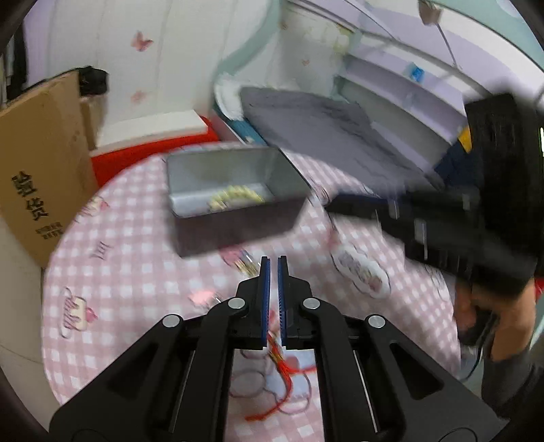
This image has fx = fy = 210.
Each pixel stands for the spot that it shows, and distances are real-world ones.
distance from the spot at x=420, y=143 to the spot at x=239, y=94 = 131 centimeters
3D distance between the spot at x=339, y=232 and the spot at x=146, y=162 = 31 centimeters
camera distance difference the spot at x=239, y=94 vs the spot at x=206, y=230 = 96 centimeters
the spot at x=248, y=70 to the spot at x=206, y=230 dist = 141 centimeters
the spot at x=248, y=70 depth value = 120 centimeters
